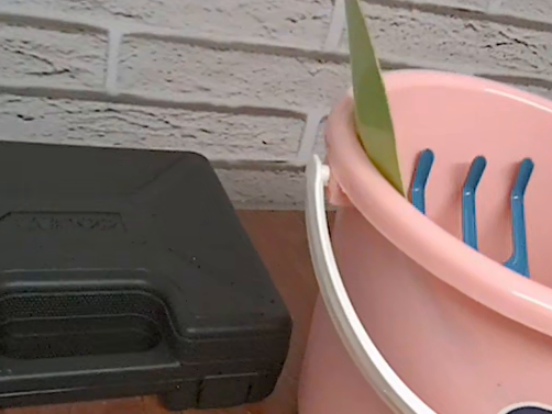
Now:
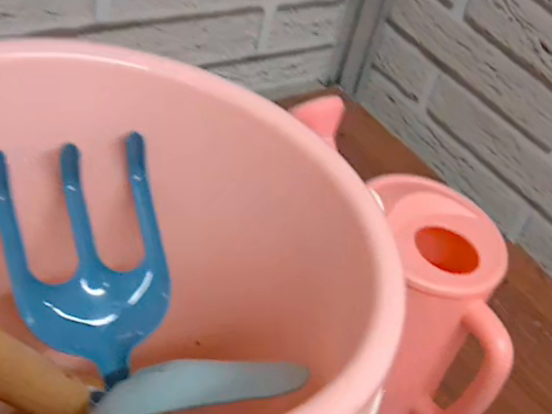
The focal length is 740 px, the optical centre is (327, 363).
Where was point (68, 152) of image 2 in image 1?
[477, 164]
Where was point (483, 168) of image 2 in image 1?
out of view
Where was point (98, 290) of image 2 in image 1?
hidden
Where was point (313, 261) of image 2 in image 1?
out of view
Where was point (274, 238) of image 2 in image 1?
out of view
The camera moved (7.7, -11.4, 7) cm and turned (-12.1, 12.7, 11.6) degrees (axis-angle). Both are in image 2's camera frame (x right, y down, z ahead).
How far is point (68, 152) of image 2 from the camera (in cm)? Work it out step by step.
Match in image 1: (477, 164)
Lens distortion: small, but non-square pixels can throw off triangulation
Depth by eye ≈ 33.8 cm
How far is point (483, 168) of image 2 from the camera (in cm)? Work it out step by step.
Match in image 1: out of view, so can't triangulate
Depth by eye ≈ 72.5 cm
